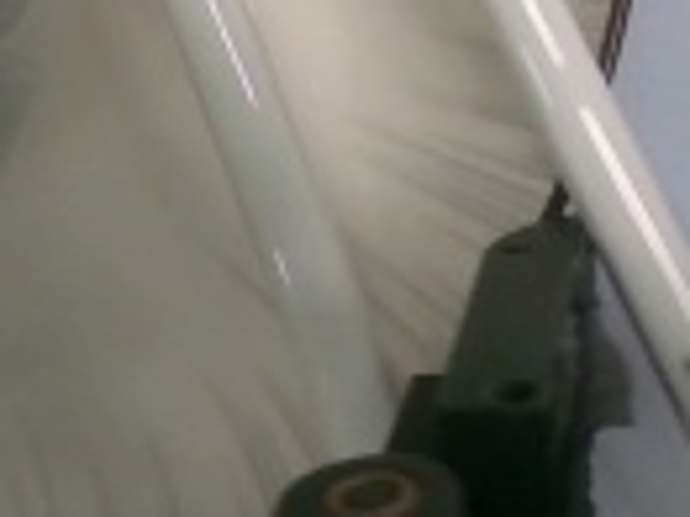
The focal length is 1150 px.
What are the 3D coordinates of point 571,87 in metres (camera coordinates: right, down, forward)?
(0.018, -0.014, 0.089)

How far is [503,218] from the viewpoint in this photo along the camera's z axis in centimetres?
11.0

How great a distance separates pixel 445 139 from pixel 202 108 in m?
0.025

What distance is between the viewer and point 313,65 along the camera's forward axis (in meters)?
0.127

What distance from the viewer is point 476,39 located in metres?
0.119

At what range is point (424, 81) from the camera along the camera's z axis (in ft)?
0.401

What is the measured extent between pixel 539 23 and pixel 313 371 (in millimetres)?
45

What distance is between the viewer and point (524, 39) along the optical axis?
0.306 feet

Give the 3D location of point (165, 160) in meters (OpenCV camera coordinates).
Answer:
(-0.018, -0.010, 0.127)

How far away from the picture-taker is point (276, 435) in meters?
0.123

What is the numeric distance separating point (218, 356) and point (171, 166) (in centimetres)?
2.0

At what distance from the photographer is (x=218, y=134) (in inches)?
4.95

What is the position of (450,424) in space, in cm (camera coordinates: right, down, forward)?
(0.7, 1.1, 7.4)

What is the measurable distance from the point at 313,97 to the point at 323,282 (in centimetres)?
2.0

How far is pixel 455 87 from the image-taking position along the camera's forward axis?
12.1cm

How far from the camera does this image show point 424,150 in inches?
4.82
